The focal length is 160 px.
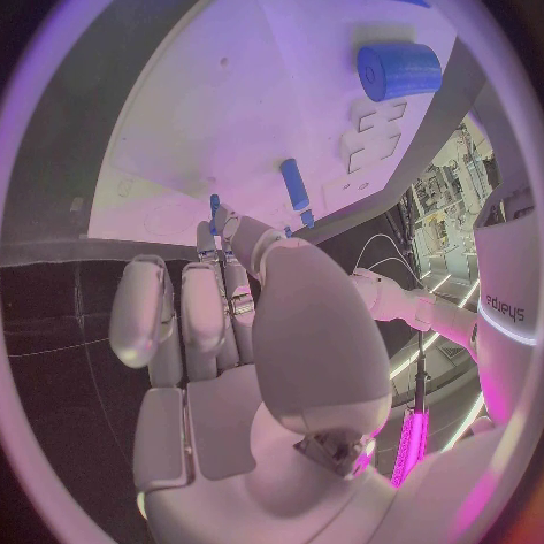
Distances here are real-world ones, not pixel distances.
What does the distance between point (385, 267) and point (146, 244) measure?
918mm

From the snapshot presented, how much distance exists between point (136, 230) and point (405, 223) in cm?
98.8

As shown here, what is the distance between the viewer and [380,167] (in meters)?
0.214

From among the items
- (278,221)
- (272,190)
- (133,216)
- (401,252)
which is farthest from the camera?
(401,252)

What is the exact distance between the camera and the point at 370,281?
0.367m

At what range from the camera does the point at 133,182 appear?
9.6cm

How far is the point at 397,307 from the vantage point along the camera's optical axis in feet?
1.242

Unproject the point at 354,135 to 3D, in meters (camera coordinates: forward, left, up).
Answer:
(0.126, -0.088, 0.115)

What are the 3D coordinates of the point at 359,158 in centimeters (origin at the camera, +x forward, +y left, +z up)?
(14.4, -10.1, 10.4)

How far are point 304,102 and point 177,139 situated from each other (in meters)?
0.098

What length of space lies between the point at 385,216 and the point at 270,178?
790mm

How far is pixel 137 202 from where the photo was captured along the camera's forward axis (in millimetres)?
118

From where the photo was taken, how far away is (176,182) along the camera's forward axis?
0.117m

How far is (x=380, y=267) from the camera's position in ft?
2.257

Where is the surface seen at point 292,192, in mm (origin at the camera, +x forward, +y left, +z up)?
(134, -19, 58)

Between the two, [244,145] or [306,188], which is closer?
[244,145]

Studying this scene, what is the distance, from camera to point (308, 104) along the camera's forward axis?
0.308 ft

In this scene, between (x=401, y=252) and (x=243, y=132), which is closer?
(x=243, y=132)

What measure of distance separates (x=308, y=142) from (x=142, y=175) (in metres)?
0.156

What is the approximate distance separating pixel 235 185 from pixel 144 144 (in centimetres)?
10.0

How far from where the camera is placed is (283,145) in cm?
13.0

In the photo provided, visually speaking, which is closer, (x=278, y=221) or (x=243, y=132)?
(x=243, y=132)

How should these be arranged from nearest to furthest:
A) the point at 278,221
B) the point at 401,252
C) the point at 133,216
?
the point at 133,216
the point at 278,221
the point at 401,252
